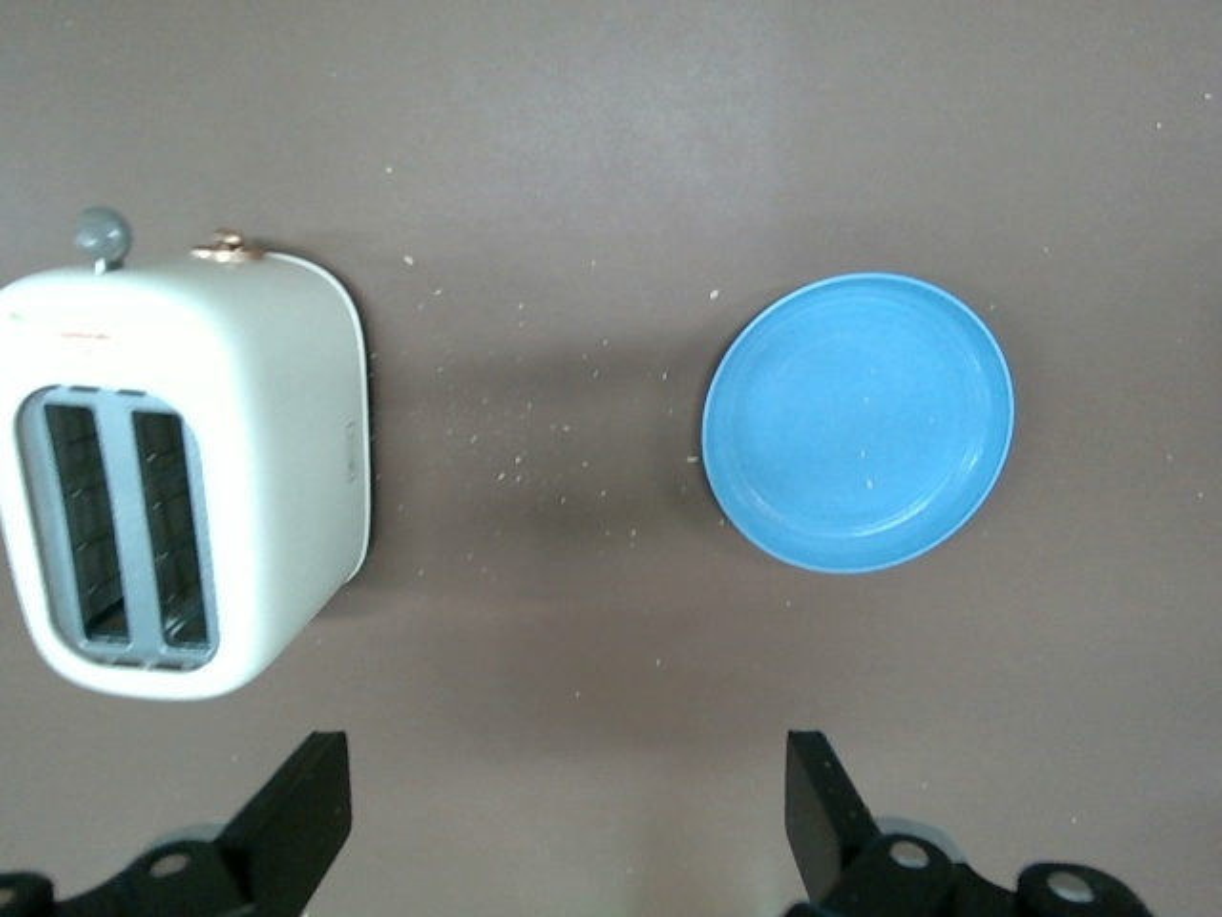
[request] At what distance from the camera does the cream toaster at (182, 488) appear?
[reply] About 38.0 cm.
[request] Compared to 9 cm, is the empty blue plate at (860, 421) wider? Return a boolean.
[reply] true
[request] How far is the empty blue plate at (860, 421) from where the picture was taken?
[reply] Maybe 49.1 cm.
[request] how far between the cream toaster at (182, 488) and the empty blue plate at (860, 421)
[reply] About 40.4 cm, straight-line.
